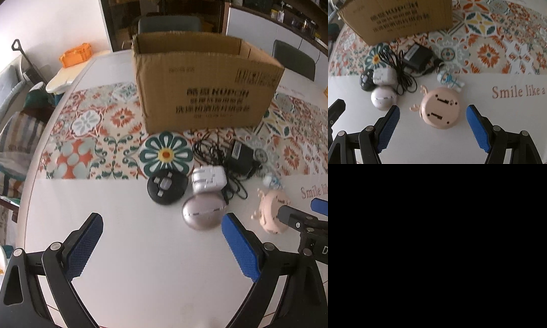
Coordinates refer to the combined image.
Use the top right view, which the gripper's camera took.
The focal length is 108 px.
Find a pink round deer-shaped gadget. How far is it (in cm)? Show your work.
Position in the image: (440, 110)
Opposite edges: (422, 97), (459, 116)
Apparent size = √((459 - 422)² + (116 - 97)²) = 42 px
Physical size ≈ 6.6 cm
Depth = focal length × physical size / apparent size = 108 × 6.6 / 42 = 17.0 cm
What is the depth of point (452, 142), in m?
0.176
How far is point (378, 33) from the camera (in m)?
0.221
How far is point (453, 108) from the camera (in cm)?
16.3
